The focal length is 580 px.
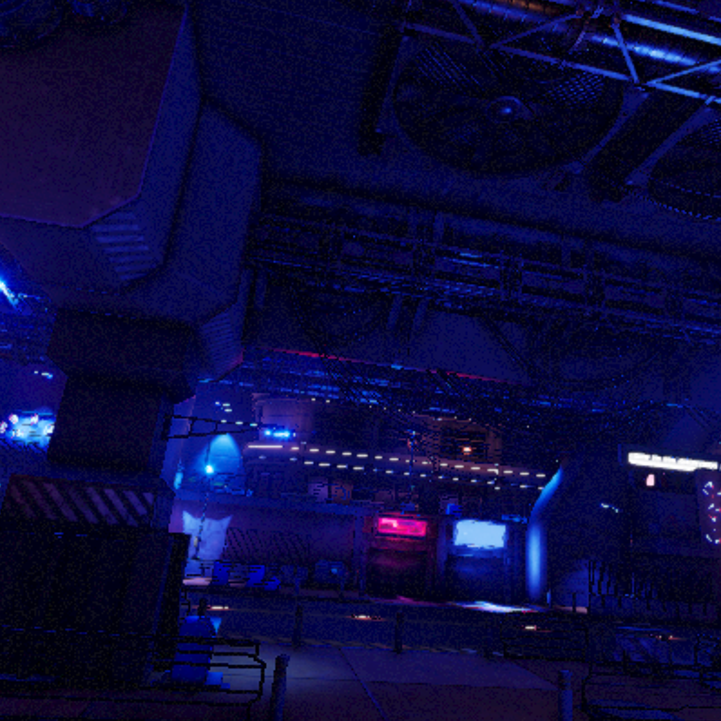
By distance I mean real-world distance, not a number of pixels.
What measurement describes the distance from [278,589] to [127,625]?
62.1ft

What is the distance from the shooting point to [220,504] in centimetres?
3585

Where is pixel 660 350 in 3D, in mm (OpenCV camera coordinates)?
(10397, -370, 19564)

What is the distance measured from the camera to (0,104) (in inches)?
389

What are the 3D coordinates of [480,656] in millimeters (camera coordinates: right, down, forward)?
(3566, 8635, 17196)

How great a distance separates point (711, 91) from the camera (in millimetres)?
8664

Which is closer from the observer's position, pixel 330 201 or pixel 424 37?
pixel 424 37

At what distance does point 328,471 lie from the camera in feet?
142

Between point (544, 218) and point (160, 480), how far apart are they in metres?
13.1

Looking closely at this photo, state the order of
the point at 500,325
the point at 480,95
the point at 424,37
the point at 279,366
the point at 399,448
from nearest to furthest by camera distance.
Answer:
the point at 424,37
the point at 480,95
the point at 500,325
the point at 279,366
the point at 399,448

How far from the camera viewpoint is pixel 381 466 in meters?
43.1

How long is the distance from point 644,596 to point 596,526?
4.67 m

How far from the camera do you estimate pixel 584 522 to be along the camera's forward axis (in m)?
37.1

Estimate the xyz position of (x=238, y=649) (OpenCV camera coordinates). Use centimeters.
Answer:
(-313, 745, 1552)

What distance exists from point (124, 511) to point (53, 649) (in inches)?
105

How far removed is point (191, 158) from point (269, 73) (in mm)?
2616

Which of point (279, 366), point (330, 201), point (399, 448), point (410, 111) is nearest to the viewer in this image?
point (410, 111)

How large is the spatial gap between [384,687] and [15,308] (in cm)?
2632

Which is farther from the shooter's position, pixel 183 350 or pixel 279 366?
pixel 279 366

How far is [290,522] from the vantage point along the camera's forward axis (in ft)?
119

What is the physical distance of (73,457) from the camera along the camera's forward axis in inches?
524

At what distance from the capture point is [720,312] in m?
16.5

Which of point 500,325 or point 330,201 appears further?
point 500,325
